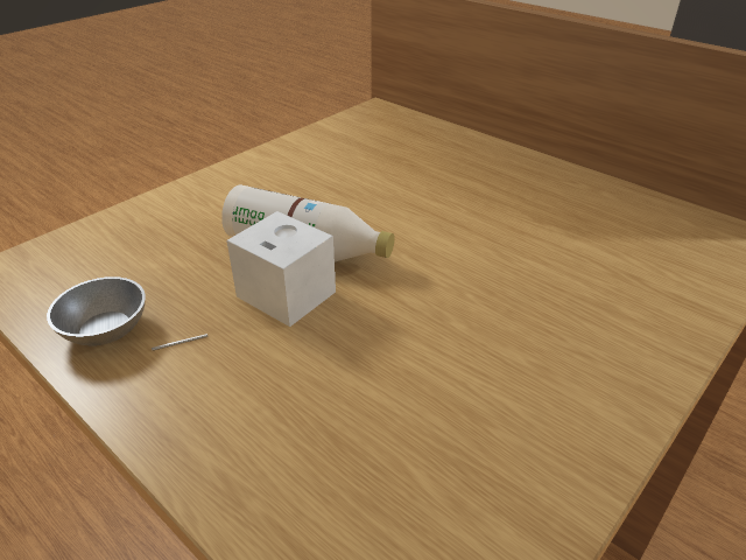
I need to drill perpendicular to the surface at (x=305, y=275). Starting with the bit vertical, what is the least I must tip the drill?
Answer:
~90°
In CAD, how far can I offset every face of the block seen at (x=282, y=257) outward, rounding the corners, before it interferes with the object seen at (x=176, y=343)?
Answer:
~6.3 centimetres
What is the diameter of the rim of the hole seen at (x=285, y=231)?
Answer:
~2.6 centimetres
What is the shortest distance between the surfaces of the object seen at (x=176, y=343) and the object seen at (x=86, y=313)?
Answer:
~2.9 centimetres
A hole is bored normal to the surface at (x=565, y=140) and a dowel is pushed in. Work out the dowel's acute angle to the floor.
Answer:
~0°
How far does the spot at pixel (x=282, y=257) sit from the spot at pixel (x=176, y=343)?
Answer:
~14.3 centimetres
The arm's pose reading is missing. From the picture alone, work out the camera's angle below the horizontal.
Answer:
~38°
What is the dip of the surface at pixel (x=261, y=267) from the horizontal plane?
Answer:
~90°
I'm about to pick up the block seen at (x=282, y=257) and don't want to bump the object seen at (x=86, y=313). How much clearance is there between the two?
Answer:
~9.4 centimetres
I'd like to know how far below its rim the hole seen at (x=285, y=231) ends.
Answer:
~0.5 centimetres
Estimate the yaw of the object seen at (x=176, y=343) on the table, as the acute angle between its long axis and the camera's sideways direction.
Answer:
~22°
